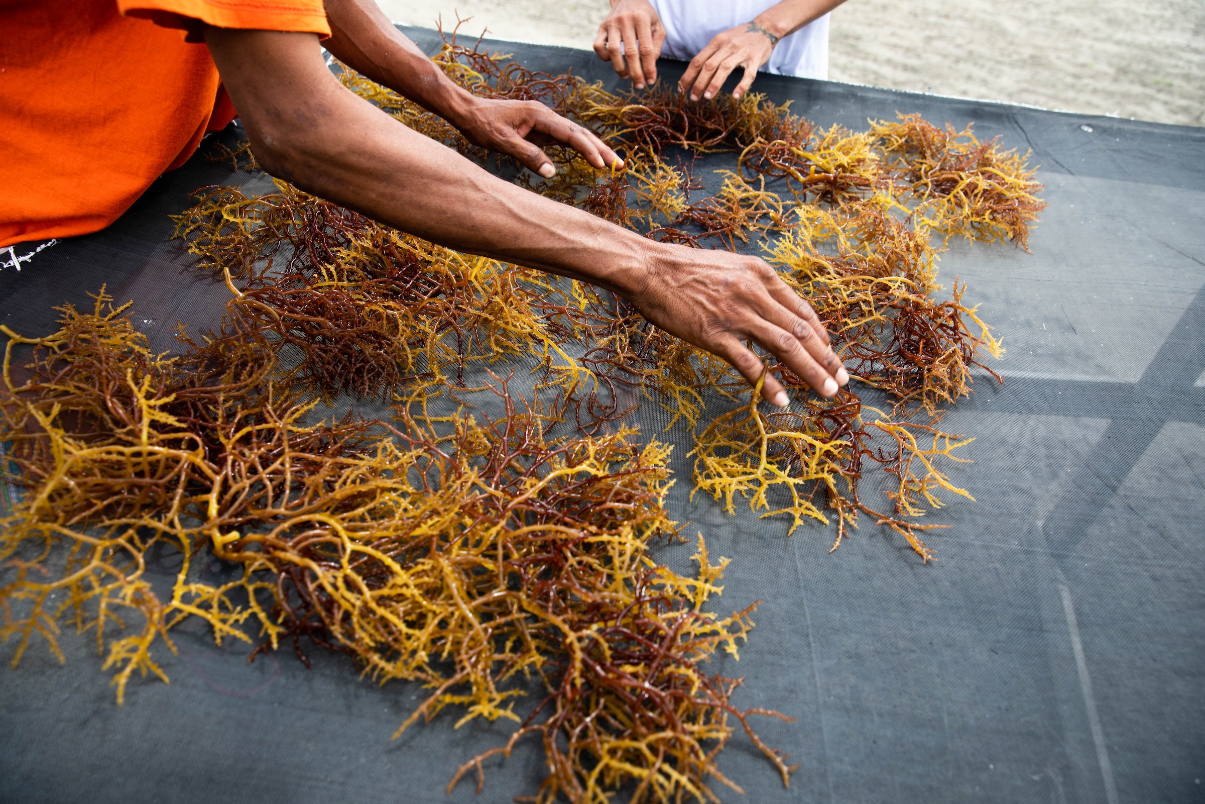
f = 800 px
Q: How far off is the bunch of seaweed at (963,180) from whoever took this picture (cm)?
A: 84.2
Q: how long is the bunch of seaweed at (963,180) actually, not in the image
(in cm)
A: 20.0
